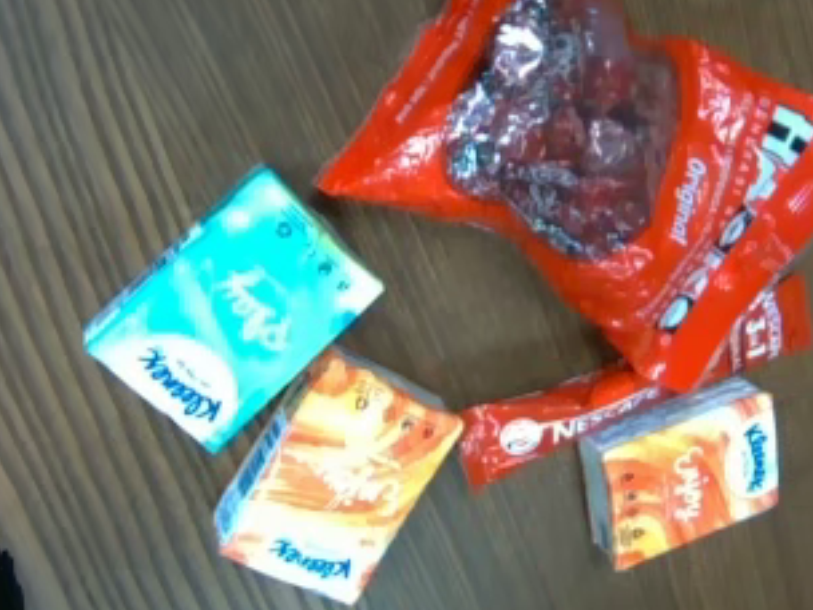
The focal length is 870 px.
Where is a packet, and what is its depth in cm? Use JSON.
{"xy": [252, 292], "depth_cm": 25.3}
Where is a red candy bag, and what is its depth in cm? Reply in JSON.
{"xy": [578, 135], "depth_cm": 26.7}
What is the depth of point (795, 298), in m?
0.35
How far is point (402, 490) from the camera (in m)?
0.28
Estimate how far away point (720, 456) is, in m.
0.33
